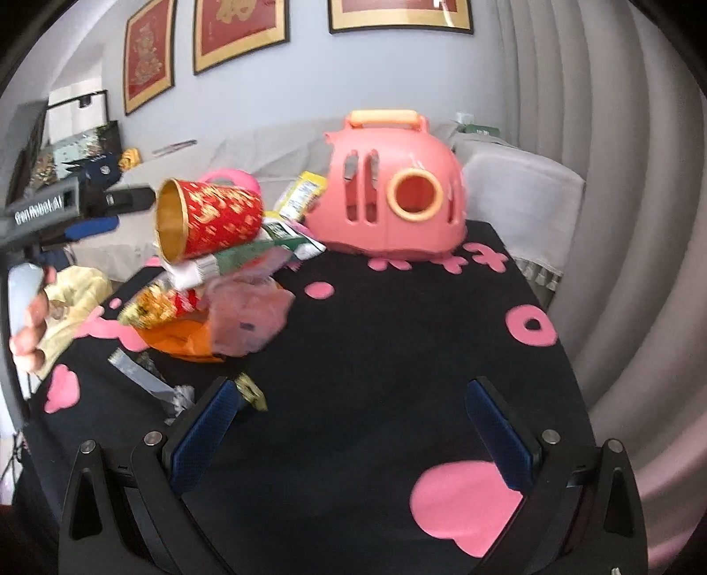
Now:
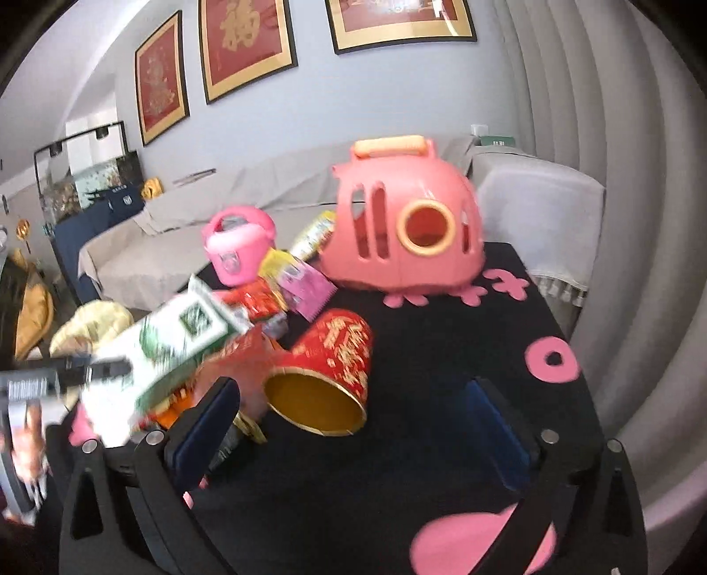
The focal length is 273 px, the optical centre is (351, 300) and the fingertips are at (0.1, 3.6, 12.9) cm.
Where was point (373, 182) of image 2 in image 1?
[367, 150]
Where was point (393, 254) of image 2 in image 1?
[381, 218]
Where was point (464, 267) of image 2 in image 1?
[447, 236]
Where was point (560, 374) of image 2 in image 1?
[539, 338]
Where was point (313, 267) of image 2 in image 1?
[299, 230]
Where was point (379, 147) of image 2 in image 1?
[374, 118]
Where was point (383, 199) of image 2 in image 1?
[375, 166]
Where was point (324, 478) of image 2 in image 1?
[319, 431]
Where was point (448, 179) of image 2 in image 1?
[438, 153]
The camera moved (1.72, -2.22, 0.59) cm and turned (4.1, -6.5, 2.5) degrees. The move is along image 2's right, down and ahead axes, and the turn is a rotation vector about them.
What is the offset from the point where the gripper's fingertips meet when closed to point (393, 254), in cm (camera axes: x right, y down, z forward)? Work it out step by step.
Same point in image 1: (381, 218)
Lens distortion: too large to triangulate
Depth ≈ 28.2 cm
Right of the camera = (x - centre x) · depth / focal length = (393 - 351) · 28.2 / 273 = 4.3 cm
Down from the camera = (y - centre y) · depth / focal length = (254 - 300) · 28.2 / 273 = -4.8 cm
From the fingertips = (right, down, depth) - fingertips = (4.3, -4.8, 28.2) - (0.1, 3.6, 12.9) = (4.2, -8.4, 15.3) cm
If I closed now, would that point be between the fingertips? no
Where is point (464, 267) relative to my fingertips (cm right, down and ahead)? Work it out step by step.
Same point in image 1: (447, 236)
Lens distortion: too large to triangulate
Depth ≈ 27.9 cm
Right of the camera ≈ 12.3 cm
Down from the camera ≈ -3.6 cm
From the fingertips = (right, down, depth) - fingertips = (12.3, -3.6, 27.9) - (0.1, 3.6, 12.9) = (12.2, -7.2, 15.0) cm
If I closed now, would that point be between the fingertips? no
